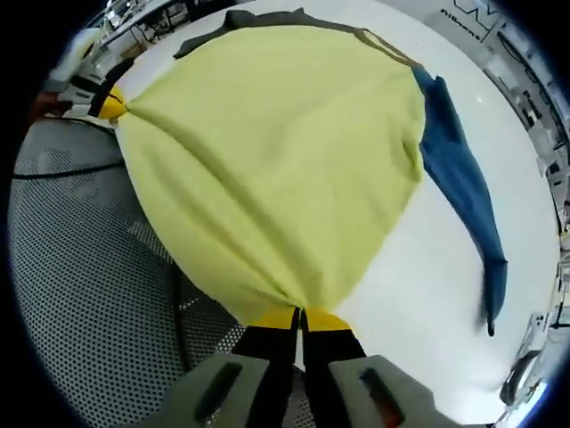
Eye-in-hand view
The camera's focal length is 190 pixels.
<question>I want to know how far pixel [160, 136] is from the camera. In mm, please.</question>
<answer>Estimated at 116 millimeters.</answer>
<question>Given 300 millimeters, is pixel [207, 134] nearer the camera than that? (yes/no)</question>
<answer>yes</answer>
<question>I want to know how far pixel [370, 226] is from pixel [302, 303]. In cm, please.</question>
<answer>I get 6.8 centimeters.</answer>
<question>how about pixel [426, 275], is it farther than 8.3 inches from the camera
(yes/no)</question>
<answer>no</answer>
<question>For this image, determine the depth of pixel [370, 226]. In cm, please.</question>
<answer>Looks like 12.1 centimeters.</answer>
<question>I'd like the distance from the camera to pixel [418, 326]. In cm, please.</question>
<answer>Around 11.3 centimeters.</answer>
